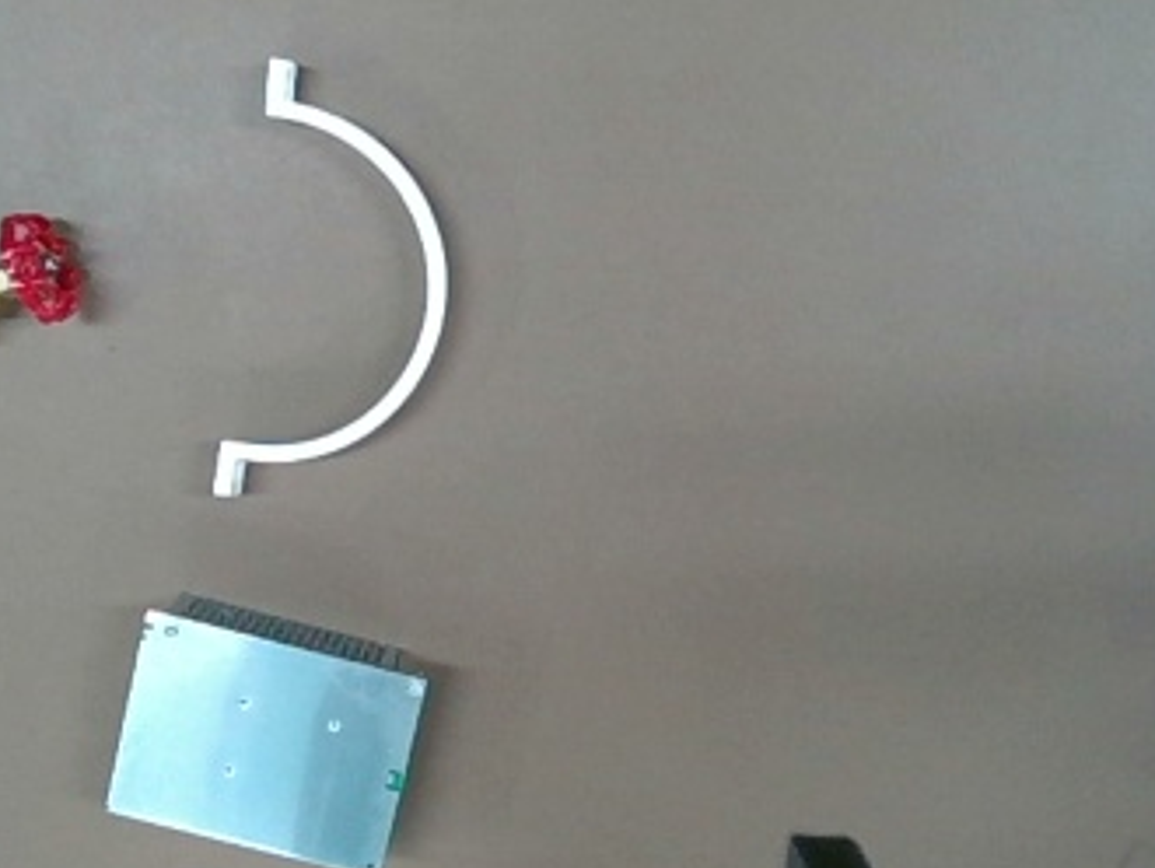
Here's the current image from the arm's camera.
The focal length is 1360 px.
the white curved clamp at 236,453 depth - 24.2 in
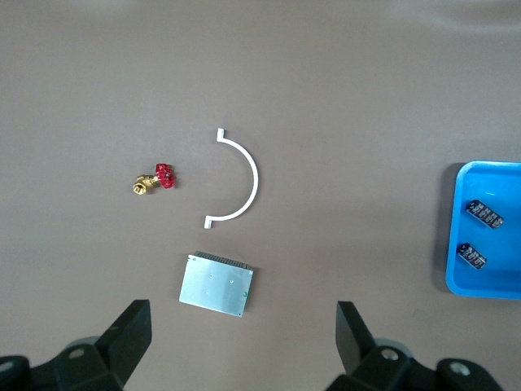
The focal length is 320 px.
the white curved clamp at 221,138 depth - 24.1 in
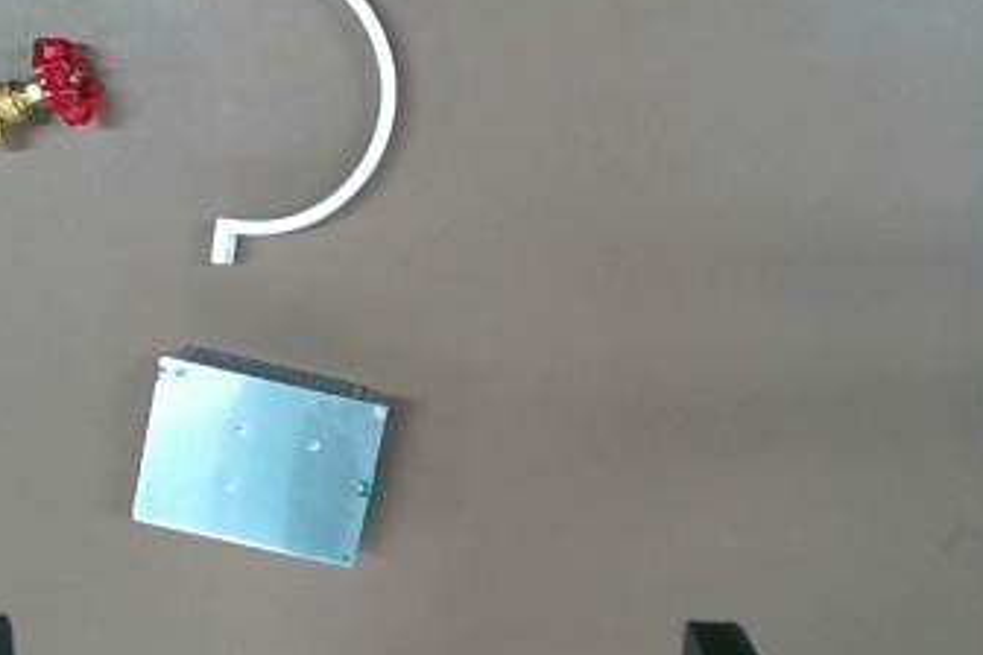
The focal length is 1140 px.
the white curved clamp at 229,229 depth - 25.0 in
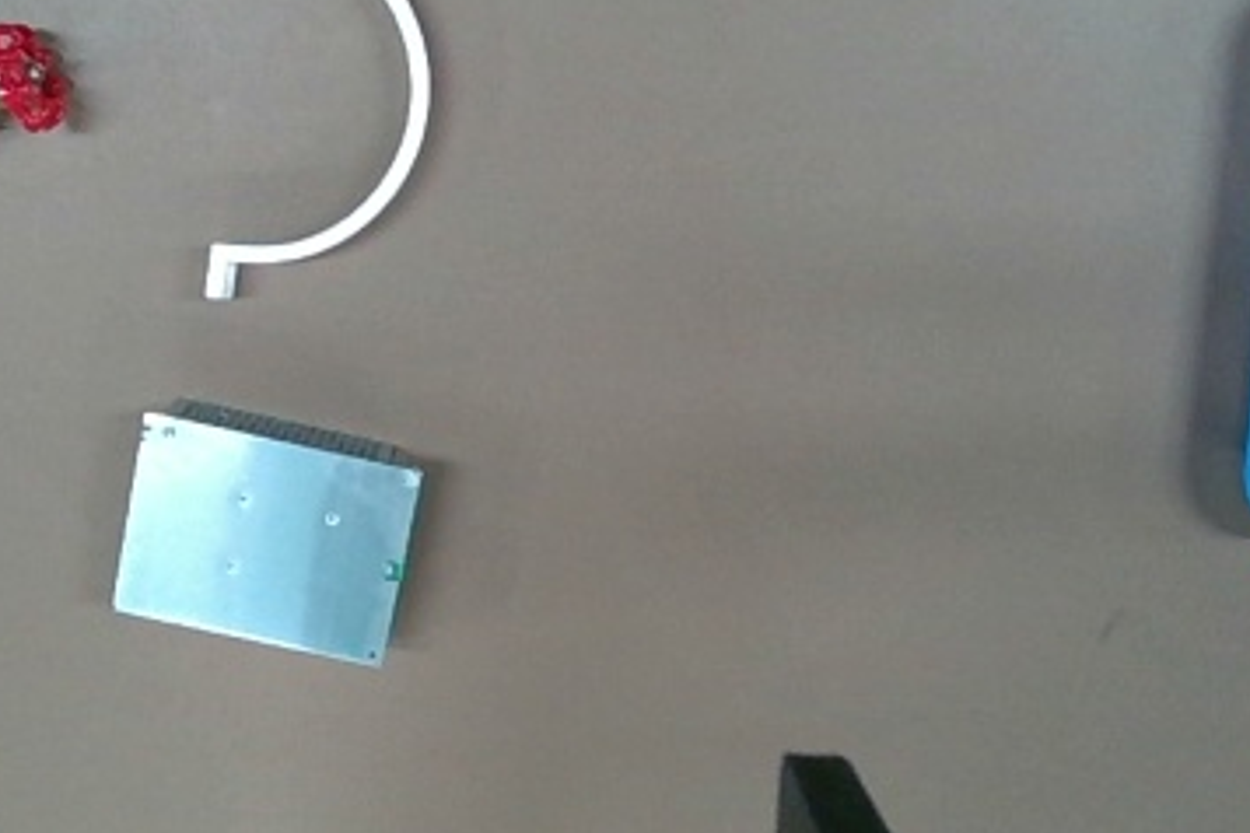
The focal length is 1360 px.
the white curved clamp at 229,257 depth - 24.5 in
